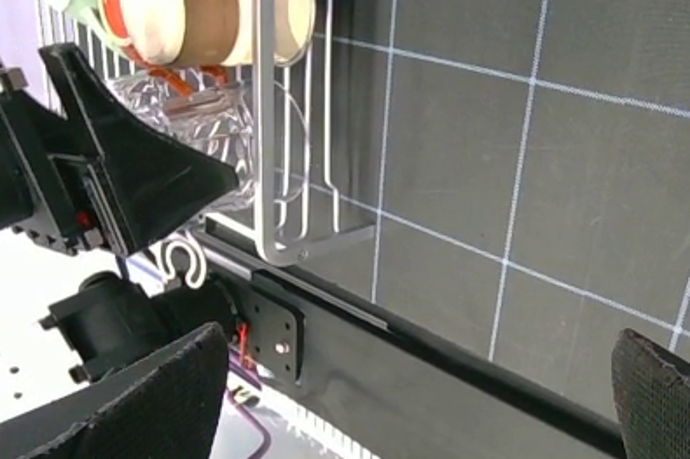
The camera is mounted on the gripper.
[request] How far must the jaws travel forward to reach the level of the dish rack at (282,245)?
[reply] It's 20.0 cm.
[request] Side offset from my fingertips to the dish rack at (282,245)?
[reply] Close to 9.2 cm to the left.
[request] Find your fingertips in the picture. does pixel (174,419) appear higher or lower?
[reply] Pixel (174,419) is lower in the picture.
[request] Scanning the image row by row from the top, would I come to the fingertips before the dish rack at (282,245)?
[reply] No.
